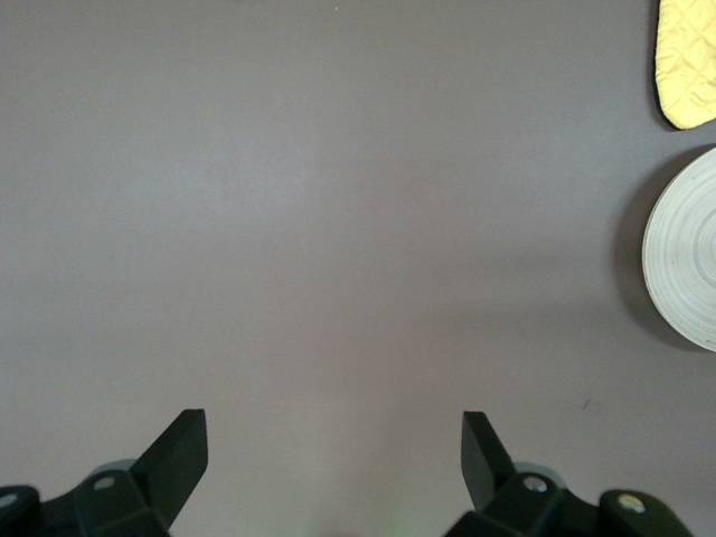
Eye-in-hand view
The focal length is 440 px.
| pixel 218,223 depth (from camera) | 64.2 cm. |
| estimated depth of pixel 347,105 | 61.1 cm. |
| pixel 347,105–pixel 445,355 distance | 39.3 cm. |
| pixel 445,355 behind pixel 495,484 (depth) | 54.2 cm. |
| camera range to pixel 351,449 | 68.5 cm. |
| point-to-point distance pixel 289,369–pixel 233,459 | 18.0 cm. |
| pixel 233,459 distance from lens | 69.6 cm. |
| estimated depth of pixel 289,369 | 67.0 cm. |
